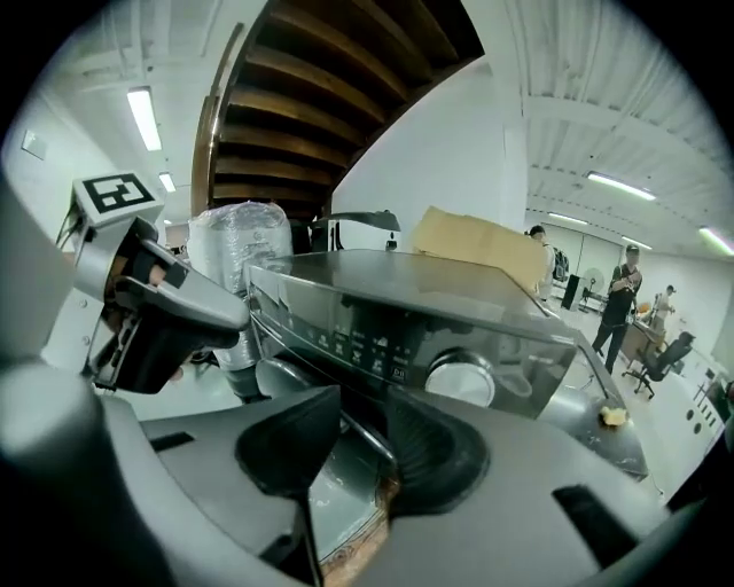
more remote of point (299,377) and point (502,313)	Point (299,377)
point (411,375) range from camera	16 cm
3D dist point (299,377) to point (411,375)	18 cm
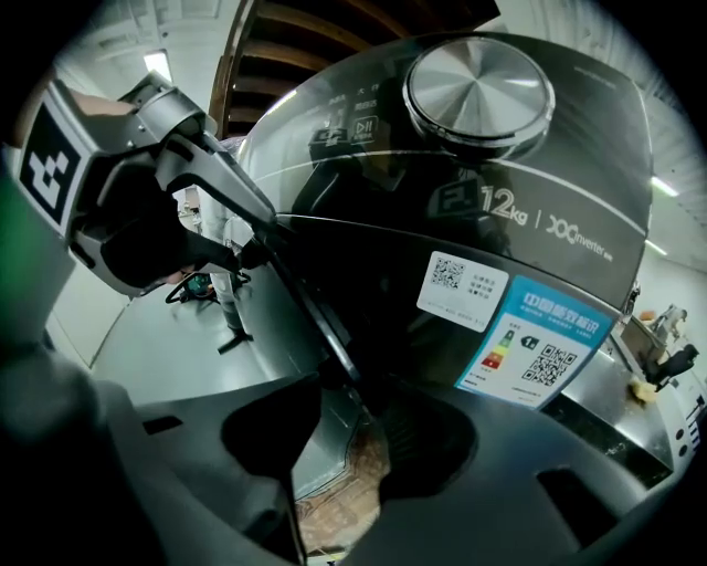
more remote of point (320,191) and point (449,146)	Point (320,191)
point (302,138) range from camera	11 cm
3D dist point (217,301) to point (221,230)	78 cm
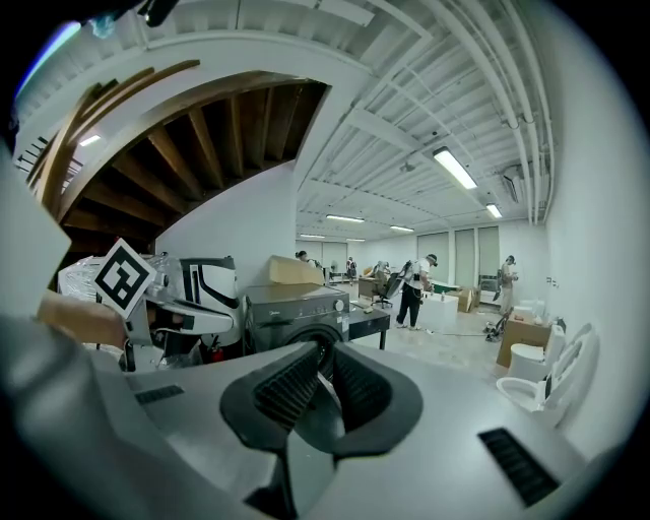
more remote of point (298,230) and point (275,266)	Point (298,230)
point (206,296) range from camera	113 cm
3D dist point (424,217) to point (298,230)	415 cm
